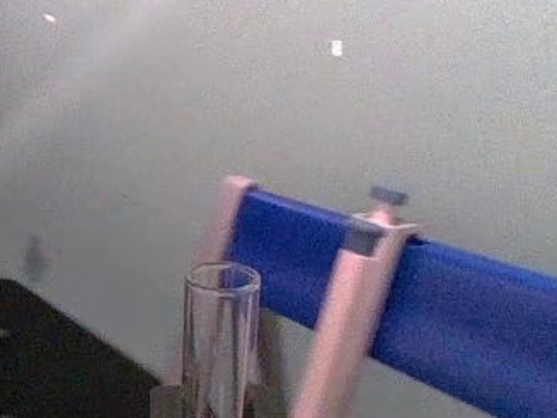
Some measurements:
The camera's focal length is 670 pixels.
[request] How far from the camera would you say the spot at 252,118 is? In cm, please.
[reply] 57.4 centimeters.
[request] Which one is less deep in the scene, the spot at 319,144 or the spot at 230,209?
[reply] The spot at 230,209.
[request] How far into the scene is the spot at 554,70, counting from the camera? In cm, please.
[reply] 40.7 centimeters.
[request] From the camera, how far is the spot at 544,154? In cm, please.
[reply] 41.8 centimeters.
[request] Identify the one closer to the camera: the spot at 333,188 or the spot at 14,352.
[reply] The spot at 333,188.
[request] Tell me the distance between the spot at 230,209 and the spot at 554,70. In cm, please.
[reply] 20.8 centimeters.
